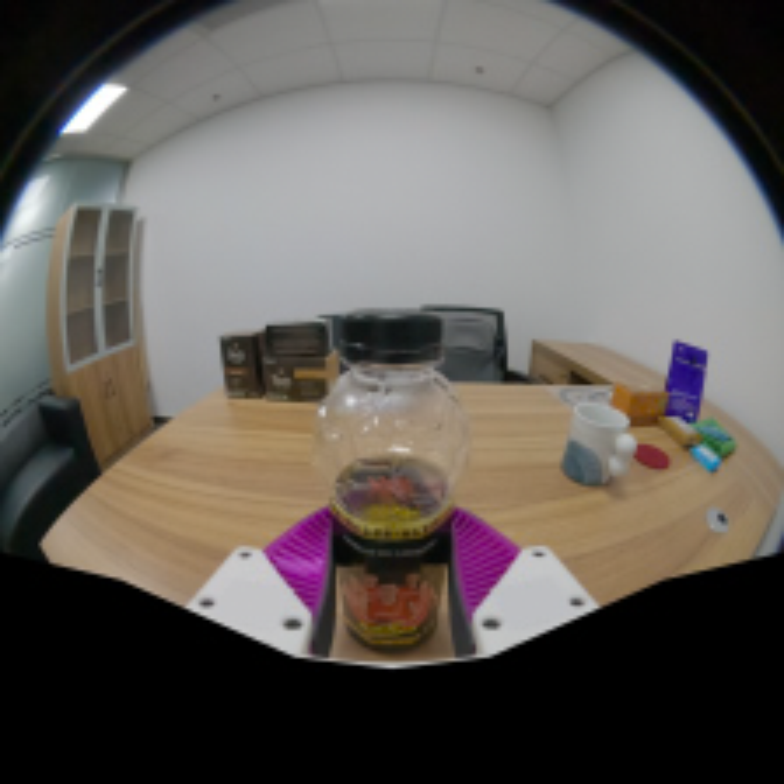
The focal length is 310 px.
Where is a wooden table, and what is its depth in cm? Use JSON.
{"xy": [211, 474], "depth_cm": 37.0}
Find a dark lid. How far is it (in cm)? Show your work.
Position in the image: (390, 337)
Edge pixels: (391, 361), (394, 312)
Span in pixels = sqrt((394 - 391)^2 + (361 - 312)^2) = 49 px
Physical span ≈ 1.6 cm
Depth = focal length * physical span / span in pixels = 310 * 1.6 / 49 = 10.1 cm
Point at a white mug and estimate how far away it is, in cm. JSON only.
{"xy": [593, 439], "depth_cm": 32.8}
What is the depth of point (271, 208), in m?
1.559
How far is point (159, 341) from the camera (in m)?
1.801
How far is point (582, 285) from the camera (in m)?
1.583
